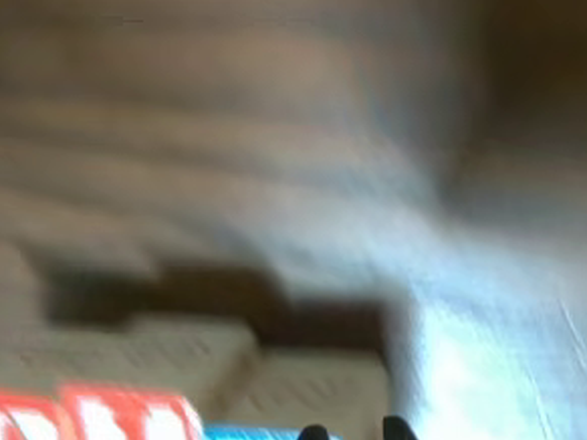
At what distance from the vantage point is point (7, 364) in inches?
5.75

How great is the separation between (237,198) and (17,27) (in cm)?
5.8

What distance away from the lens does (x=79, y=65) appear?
0.138 metres

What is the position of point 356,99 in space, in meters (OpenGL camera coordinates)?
(0.012, 0.022, -0.121)

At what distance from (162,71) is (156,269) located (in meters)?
0.043

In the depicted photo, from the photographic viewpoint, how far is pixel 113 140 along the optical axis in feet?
0.462

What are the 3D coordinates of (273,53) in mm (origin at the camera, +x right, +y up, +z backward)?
(-3, 31, -124)

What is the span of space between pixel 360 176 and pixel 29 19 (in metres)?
0.076

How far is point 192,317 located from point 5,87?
2.53 inches

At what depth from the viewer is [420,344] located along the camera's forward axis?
0.433ft

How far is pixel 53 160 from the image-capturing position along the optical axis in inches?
5.82

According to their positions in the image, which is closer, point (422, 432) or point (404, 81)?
point (404, 81)

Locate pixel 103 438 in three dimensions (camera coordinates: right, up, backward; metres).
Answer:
(-0.036, -0.042, -0.127)

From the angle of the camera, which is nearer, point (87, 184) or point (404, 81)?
point (404, 81)

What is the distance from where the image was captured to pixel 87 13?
5.27 inches

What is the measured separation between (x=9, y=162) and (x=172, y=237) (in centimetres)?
4.2

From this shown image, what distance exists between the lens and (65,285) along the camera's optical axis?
158 mm

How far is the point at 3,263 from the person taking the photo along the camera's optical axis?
162mm

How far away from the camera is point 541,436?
0.129 metres

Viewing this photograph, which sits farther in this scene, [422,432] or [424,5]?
[422,432]

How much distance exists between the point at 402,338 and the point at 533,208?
1.48 inches
